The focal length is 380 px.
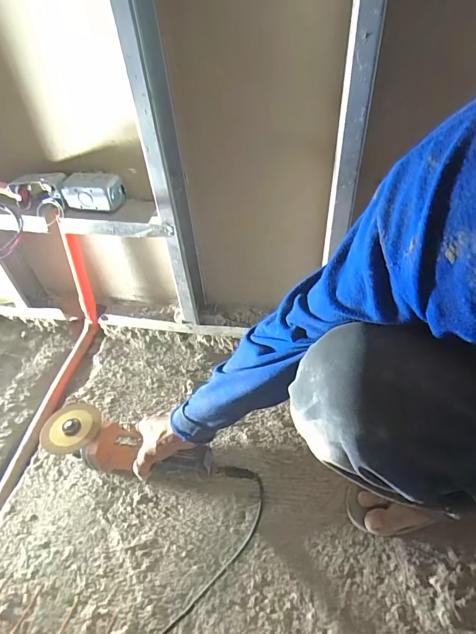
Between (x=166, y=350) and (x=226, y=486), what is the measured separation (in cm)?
33.2

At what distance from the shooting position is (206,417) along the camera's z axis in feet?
1.675

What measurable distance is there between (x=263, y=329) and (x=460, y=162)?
0.879 ft

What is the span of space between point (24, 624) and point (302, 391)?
0.523m

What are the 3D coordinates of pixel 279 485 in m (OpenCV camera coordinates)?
(0.067, 0.271, 0.612)

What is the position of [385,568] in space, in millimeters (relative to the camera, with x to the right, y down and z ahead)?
(204, 349, 527)

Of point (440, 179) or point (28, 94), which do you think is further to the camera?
point (28, 94)

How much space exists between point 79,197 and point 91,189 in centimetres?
2.9

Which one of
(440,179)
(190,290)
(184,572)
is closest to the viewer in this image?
(440,179)

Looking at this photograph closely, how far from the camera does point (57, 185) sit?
64.4cm

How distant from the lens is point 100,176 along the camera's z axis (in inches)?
25.82

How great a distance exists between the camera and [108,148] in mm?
644

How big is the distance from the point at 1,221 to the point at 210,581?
0.689 meters

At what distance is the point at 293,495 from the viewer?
0.600m

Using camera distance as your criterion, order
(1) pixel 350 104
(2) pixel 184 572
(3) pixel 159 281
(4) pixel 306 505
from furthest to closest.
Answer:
1. (3) pixel 159 281
2. (4) pixel 306 505
3. (2) pixel 184 572
4. (1) pixel 350 104

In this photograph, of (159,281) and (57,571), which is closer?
(57,571)

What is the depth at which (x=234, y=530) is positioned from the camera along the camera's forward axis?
1.867 feet

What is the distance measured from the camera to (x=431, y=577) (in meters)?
0.515

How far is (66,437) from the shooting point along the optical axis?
0.602 m

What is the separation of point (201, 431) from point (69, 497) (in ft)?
0.915

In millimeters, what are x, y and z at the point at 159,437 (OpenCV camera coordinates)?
(-115, 178, 561)

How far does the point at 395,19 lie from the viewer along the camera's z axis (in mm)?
405

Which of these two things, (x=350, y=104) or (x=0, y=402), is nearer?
(x=350, y=104)
